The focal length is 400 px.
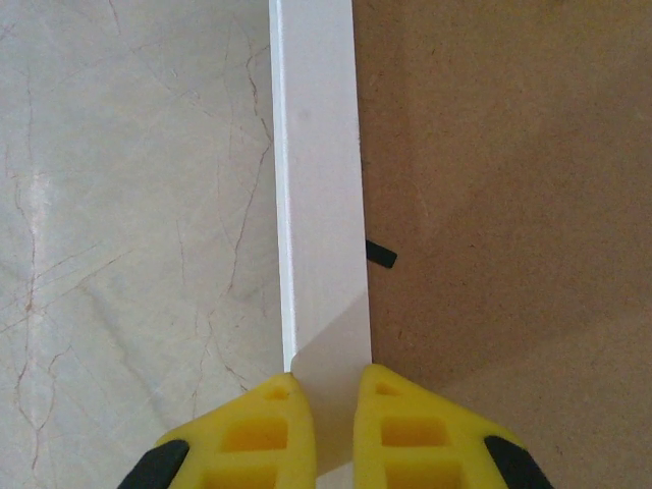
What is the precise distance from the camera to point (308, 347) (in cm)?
9.1

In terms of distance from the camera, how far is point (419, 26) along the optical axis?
165mm

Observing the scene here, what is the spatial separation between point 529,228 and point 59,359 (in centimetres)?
18.2

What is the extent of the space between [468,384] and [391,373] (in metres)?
0.083

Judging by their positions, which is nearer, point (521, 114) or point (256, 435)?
point (256, 435)

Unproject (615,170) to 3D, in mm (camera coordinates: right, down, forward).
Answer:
(131, -33, 176)

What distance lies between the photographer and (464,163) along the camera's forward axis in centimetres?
16.3

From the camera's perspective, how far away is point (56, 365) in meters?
0.132

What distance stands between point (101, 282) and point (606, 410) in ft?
0.656

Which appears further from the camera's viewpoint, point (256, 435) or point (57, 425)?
point (57, 425)

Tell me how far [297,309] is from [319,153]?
0.038 m

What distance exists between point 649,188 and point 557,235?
0.178 feet

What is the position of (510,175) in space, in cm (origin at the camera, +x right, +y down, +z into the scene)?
(7.9, -2.9, 16.6)

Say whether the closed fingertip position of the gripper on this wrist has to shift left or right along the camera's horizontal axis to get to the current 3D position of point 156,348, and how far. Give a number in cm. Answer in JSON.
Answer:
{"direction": "left", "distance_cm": 5.8}

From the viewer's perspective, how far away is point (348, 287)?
0.313 feet

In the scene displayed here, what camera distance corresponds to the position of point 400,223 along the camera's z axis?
0.155m

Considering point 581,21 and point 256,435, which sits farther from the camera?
point 581,21

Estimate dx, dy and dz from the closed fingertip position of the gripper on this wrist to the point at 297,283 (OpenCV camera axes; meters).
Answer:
(-0.007, -0.026, 0.000)

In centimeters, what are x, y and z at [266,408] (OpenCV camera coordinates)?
(-1.0, 3.0, 7.4)

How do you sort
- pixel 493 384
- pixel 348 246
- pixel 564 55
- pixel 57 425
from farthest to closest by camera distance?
pixel 564 55 → pixel 493 384 → pixel 57 425 → pixel 348 246

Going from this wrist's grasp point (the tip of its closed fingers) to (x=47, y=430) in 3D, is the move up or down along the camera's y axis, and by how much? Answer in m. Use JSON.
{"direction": "down", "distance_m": 0.025}

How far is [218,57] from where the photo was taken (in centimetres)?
15.6

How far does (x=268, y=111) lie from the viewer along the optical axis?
0.155m

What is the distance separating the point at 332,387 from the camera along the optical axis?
3.21 inches

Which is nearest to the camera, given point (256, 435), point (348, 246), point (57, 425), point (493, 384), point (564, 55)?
point (256, 435)

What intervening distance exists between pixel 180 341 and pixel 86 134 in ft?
0.270

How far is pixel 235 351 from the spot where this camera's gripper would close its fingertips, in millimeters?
58
